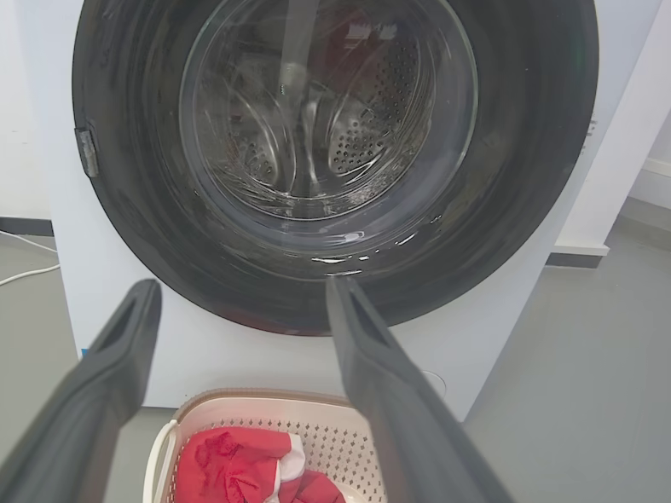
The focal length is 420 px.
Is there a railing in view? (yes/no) no
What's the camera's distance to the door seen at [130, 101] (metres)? roughly 0.381 m
